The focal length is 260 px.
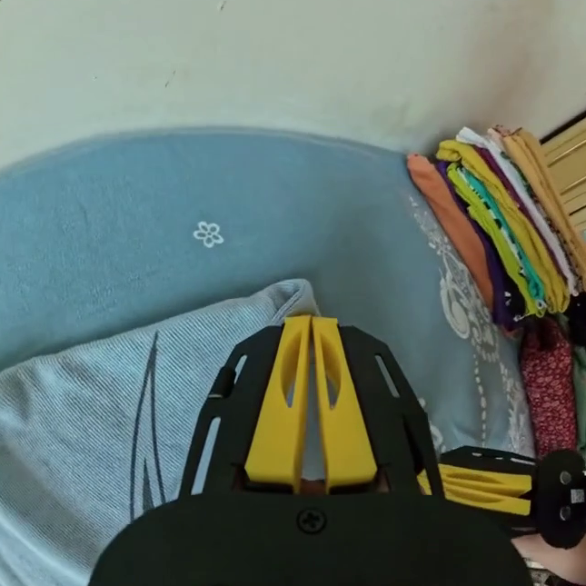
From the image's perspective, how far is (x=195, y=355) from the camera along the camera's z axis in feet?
0.573

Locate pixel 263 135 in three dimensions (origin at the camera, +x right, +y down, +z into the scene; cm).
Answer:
(-4.6, -23.4, 34.4)

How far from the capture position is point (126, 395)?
5.69 inches

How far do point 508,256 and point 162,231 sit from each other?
2.176 ft

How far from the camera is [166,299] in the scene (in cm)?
19.0

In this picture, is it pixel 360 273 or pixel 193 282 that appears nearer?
pixel 193 282

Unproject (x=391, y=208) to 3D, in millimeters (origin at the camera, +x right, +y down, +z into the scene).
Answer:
(177, -160, 439)

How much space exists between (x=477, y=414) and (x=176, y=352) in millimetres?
497

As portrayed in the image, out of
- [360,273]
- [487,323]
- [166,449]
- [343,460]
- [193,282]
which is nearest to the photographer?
[343,460]

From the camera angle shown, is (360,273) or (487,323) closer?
(360,273)

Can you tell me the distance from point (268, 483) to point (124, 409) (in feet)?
0.459

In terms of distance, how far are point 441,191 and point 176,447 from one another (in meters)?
0.671

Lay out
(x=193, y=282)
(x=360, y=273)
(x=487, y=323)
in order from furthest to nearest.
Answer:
(x=487, y=323) → (x=360, y=273) → (x=193, y=282)

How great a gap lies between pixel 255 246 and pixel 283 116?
0.309 metres

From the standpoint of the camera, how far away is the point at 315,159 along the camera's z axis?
0.380 metres

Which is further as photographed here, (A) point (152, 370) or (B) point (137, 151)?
(B) point (137, 151)

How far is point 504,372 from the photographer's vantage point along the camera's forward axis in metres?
0.473

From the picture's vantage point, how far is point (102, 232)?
0.186 meters

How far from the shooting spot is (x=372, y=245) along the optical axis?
0.359 m

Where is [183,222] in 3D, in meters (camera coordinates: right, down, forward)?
(-0.104, -0.069, 0.228)

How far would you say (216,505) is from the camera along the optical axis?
44 mm

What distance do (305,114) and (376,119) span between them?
185mm

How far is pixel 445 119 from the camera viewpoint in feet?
1.796
